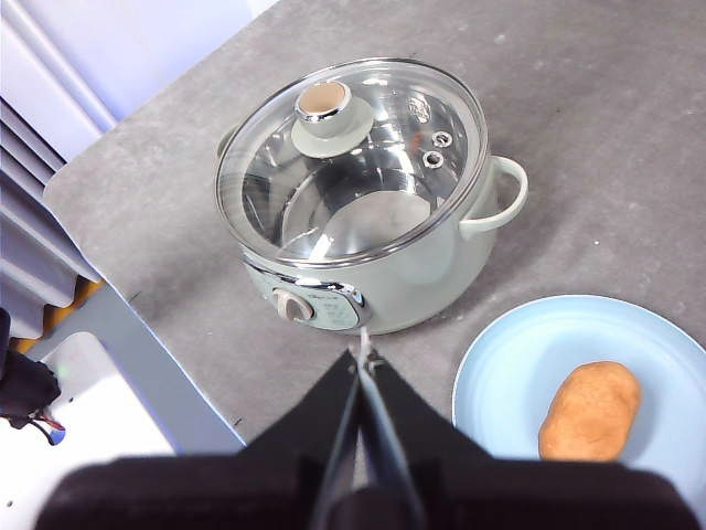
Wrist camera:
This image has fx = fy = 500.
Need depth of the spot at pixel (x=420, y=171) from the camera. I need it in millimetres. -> 513 millimetres
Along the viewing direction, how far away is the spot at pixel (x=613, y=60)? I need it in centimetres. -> 59.4 centimetres
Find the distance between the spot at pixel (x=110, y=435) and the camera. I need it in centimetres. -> 53.9 centimetres
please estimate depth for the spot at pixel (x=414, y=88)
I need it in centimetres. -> 47.2 centimetres
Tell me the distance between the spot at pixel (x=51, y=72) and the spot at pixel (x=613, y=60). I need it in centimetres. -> 122.9 centimetres
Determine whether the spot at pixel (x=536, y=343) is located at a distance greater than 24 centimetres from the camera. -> Yes
